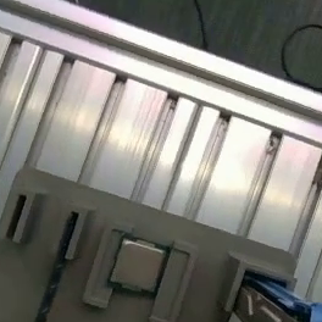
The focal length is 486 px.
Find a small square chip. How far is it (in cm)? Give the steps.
Location: (136, 265)
Opposite edges: (131, 289), (146, 241)
Span in the image = sqrt((146 - 131)^2 + (289 - 241)^2) = 50 px
True span: about 3.4 cm
Depth = focal length * true span / span in the image = 486 * 3.4 / 50 = 33.0 cm
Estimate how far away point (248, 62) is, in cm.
120.5
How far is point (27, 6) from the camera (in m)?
0.35
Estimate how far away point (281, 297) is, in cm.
24.0
